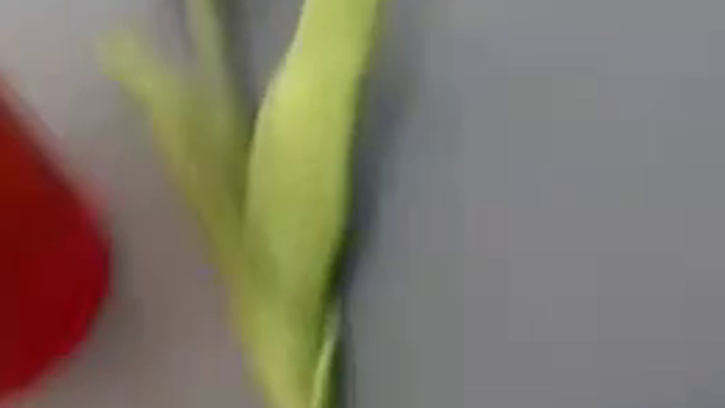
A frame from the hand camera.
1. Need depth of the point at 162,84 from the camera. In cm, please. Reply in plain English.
Relative to the camera, the point at 162,84 sits at a depth of 17.5 cm.
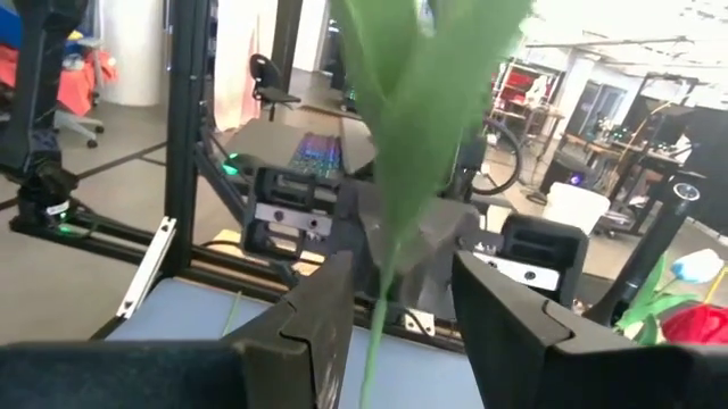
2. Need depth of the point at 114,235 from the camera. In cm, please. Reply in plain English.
Relative to the camera, the point at 114,235 sits at a depth of 64.1 cm.
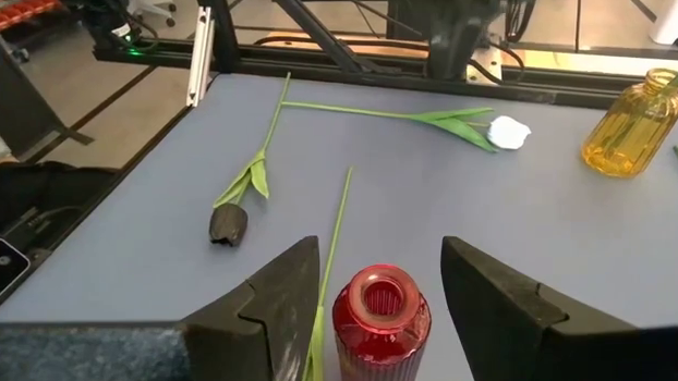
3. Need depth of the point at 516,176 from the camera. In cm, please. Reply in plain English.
Relative to the camera, the point at 516,176 sits at a depth of 39.7 cm.
